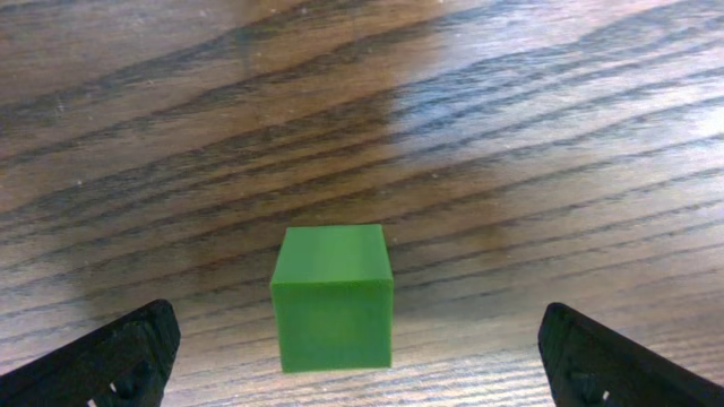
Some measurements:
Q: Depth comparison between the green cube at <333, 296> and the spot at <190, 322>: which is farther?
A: My answer is the spot at <190, 322>.
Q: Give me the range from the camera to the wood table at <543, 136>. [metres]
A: Somewhere near 0.095 metres.
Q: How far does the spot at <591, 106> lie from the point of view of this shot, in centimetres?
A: Around 9.2 centimetres.
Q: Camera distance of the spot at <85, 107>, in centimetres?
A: It's 8.7 centimetres away.
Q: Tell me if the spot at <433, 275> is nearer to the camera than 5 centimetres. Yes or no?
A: No.
